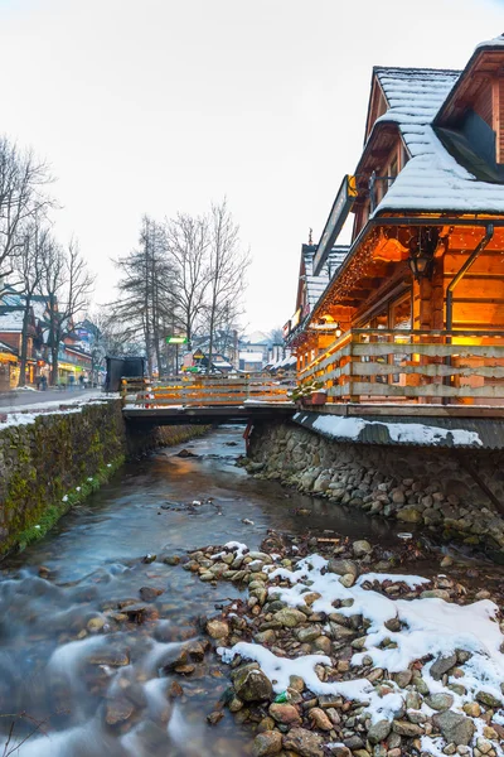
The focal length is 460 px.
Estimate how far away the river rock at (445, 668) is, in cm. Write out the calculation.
Edge pixels: (455, 653), (432, 677)
Real size ≈ 30.9 cm
Apparent size = √((455 − 432)² + (677 − 653)²) = 33 px
Depth = focal length × real size ÷ apparent size = 460 × 30.9 ÷ 33 = 430.7 cm
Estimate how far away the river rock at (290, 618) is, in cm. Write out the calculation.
Edge pixels: (274, 615), (306, 620)
Real size ≈ 37.3 cm
Apparent size = √((306 − 274)² + (620 − 615)²) = 32 px
Depth = focal length × real size ÷ apparent size = 460 × 37.3 ÷ 32 = 536.2 cm
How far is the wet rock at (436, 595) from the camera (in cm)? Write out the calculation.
Edge pixels: (420, 594), (450, 597)
Real size ≈ 35.9 cm
Apparent size = √((450 − 420)² + (597 − 594)²) = 30 px
Depth = focal length × real size ÷ apparent size = 460 × 35.9 ÷ 30 = 550.5 cm
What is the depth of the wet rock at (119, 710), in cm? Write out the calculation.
Edge pixels: (104, 711), (134, 711)
Real size ≈ 26.9 cm
Apparent size = 134 − 104 = 30 px
Depth = focal length × real size ÷ apparent size = 460 × 26.9 ÷ 30 = 412.5 cm
